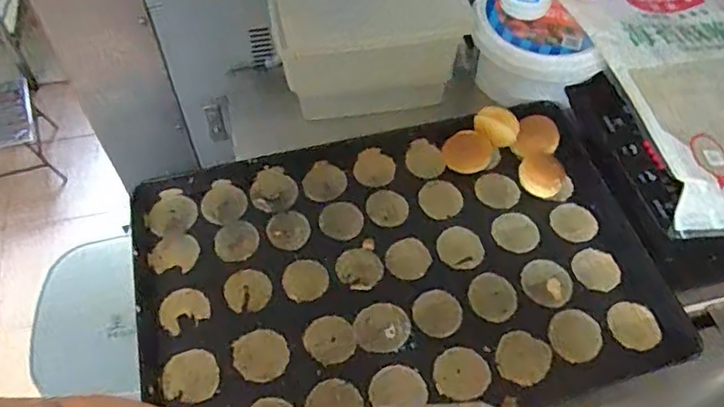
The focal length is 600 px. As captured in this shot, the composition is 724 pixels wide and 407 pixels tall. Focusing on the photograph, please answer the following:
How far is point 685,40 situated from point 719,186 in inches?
9.27

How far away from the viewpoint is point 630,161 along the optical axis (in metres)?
0.782

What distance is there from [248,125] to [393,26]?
0.330 m

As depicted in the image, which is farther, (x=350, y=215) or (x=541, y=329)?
(x=350, y=215)

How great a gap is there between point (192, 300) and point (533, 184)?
1.499 feet

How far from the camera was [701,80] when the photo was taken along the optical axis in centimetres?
77.7

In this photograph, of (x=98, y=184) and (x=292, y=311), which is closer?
(x=292, y=311)

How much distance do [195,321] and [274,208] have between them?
0.558ft

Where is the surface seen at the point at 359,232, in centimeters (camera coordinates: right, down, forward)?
(-0.3, 3.7, 76.6)

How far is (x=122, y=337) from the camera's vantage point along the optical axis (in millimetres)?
1040

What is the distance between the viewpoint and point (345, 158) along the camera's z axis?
32.28 inches

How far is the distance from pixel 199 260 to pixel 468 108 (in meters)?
0.461

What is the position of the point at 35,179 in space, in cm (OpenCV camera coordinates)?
(-90.4, -6.7, 170.6)

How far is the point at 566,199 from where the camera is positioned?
798 mm

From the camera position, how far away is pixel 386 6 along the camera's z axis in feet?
2.635

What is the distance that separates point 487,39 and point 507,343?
390 millimetres

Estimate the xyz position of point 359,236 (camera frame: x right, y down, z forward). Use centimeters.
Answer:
(-0.3, 4.1, 76.4)

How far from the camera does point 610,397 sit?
68.2cm

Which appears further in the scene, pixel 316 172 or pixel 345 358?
pixel 316 172

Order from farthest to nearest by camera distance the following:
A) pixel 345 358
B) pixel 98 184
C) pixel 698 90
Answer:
1. pixel 98 184
2. pixel 698 90
3. pixel 345 358

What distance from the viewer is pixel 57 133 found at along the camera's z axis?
1.813 metres

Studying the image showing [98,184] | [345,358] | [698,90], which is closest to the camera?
[345,358]

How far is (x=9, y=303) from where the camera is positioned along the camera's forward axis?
5.134 feet
